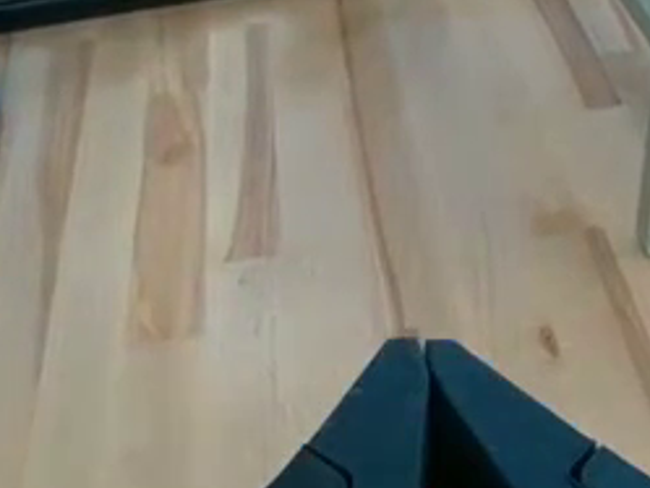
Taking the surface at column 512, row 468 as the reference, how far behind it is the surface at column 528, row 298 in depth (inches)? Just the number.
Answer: 14.3
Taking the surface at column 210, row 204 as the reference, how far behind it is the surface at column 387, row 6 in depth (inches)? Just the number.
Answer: 4.7
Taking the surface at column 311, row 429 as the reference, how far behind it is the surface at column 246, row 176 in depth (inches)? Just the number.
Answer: 5.0
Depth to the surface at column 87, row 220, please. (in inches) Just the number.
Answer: 20.5
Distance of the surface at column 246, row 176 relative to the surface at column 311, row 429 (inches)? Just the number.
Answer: 7.3
